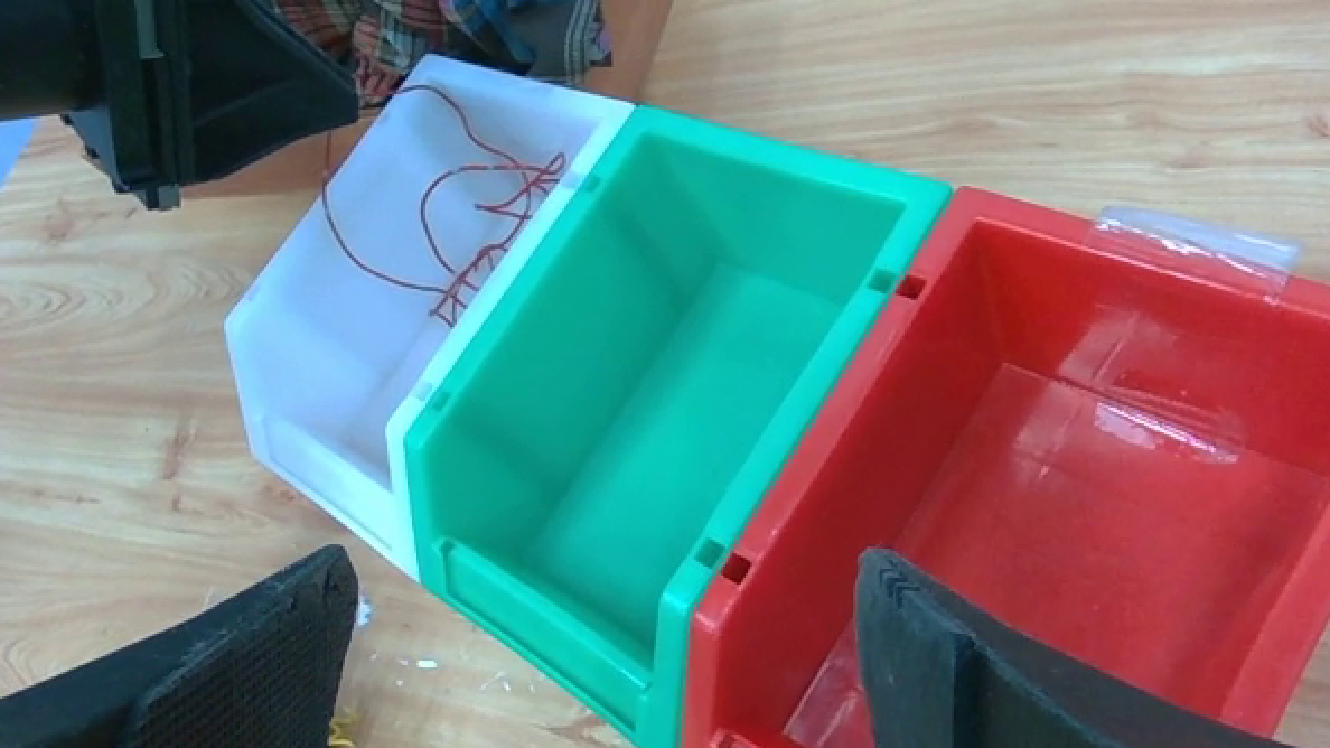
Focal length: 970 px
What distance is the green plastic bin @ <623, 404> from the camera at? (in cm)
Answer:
About 37.6 centimetres from the camera.
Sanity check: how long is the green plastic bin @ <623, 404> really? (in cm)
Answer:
It measures roughly 18.2 centimetres.
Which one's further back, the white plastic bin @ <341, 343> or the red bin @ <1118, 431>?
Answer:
The white plastic bin is the more distant one.
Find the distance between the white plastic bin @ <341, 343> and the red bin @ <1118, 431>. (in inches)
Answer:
Roughly 11.9 inches.
